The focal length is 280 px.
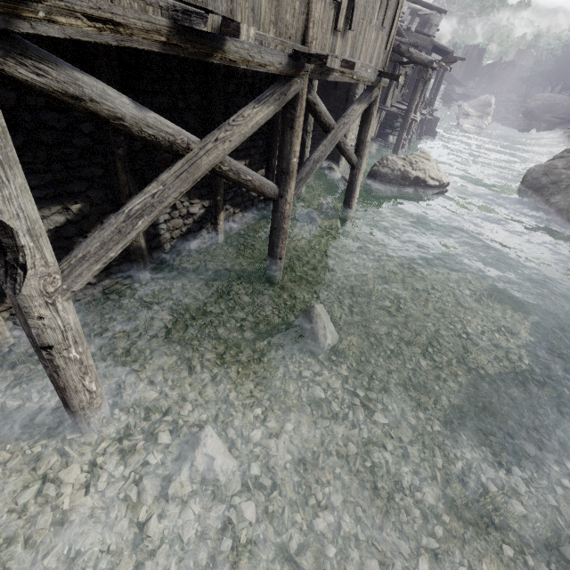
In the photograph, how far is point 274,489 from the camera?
3973mm

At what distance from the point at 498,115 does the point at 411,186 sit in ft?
190

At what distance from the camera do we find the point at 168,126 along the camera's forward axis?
3393 millimetres

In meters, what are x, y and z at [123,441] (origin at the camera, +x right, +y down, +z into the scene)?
(-2.29, 2.22, 4.04)

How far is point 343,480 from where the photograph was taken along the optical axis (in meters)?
4.21

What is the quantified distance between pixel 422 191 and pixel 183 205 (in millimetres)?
11356

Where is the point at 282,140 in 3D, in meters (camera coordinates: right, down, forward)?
(-0.04, -2.81, 5.53)

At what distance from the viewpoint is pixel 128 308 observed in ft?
19.2

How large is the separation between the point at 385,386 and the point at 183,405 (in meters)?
3.75

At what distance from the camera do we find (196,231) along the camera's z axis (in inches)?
294

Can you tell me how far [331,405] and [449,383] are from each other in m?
2.72

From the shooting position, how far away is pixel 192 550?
3.36 meters

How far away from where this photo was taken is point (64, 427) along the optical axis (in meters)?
4.05

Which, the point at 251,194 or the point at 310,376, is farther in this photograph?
the point at 251,194

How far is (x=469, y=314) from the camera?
778 centimetres

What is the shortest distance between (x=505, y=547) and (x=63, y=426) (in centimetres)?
635

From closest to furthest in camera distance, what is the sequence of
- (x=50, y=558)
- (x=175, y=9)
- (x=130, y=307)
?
(x=175, y=9) → (x=50, y=558) → (x=130, y=307)

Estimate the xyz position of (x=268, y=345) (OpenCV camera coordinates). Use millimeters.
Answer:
(-339, 1237, 5863)

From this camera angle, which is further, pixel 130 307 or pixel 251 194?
pixel 251 194

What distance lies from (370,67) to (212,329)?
743 centimetres

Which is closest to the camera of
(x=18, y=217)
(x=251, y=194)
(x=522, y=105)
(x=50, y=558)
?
(x=18, y=217)

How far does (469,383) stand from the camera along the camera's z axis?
599 cm

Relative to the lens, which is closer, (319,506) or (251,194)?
(319,506)
